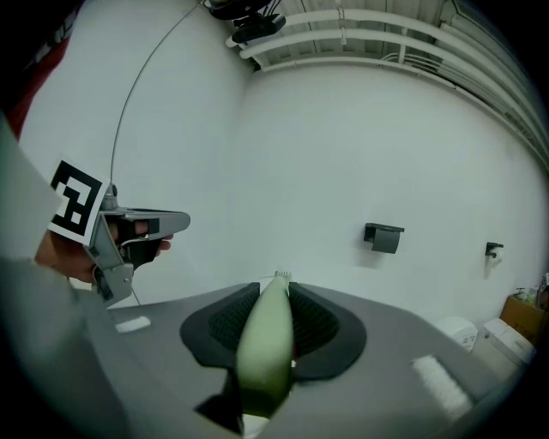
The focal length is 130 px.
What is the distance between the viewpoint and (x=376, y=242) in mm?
502

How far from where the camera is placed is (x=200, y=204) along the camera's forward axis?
820 mm

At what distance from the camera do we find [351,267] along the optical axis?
24.37 inches

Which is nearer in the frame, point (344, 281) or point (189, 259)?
point (344, 281)

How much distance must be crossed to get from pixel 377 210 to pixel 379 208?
0.046ft

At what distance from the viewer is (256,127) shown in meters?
0.894

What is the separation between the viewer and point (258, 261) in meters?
0.823

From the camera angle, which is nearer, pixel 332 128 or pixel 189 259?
pixel 332 128

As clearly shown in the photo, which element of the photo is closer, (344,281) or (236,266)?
(344,281)

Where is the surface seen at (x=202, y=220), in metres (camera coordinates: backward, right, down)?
(-0.858, -0.508, 0.011)

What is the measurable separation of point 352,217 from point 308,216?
0.245 m

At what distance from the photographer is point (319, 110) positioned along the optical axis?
2.367ft

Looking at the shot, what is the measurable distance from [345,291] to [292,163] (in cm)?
82.6

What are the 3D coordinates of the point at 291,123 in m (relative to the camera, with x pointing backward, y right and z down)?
(-0.793, 0.122, -0.684)

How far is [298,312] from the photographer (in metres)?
0.087

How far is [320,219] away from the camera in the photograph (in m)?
0.699

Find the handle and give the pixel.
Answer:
(264,348)

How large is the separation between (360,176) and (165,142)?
109.5cm
